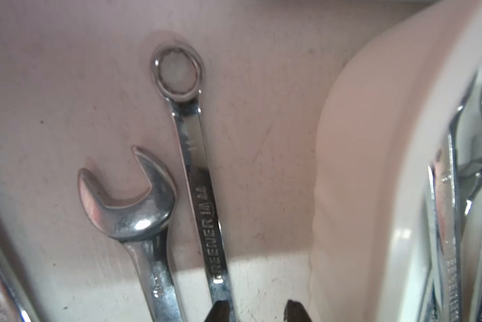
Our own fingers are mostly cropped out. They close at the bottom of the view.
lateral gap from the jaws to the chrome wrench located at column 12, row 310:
left by 10.3 centimeters
